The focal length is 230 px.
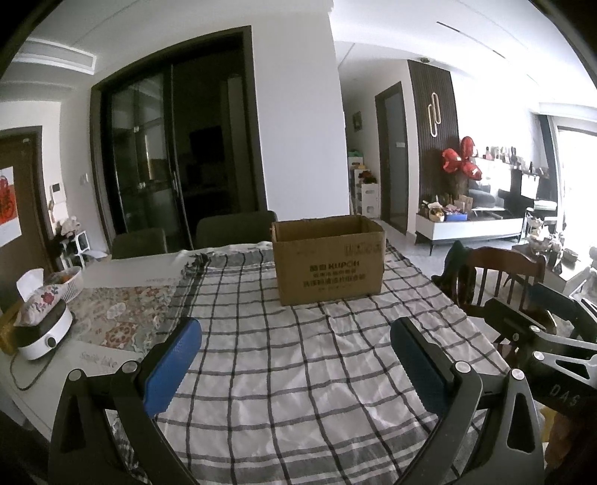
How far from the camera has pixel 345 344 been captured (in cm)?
36.7

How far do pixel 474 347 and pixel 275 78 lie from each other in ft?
5.682

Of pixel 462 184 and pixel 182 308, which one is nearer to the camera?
pixel 182 308

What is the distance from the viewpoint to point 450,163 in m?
2.073

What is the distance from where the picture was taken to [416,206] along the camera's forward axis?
8.119ft

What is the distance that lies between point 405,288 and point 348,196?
1219 millimetres

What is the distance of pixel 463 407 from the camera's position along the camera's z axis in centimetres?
4.4

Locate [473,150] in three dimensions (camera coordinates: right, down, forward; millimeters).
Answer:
(2224, -1287, 2012)

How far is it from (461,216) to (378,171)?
5.663 feet

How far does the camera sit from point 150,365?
0.221 ft

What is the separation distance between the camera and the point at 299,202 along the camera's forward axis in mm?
1597

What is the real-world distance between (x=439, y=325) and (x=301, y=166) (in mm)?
1377

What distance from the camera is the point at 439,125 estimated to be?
1.998 m

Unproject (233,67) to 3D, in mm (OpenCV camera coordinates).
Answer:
(-489, -1454, 1307)

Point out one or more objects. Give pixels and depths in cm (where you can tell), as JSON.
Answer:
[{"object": "white basket", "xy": [71, 284]}, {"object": "checked tablecloth", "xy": [299, 354], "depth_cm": 35.7}, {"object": "open brown cardboard box", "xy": [328, 261], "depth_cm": 45.3}]

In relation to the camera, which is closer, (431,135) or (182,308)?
(182,308)

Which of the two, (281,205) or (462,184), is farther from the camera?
(462,184)

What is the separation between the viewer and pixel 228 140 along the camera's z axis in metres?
1.584
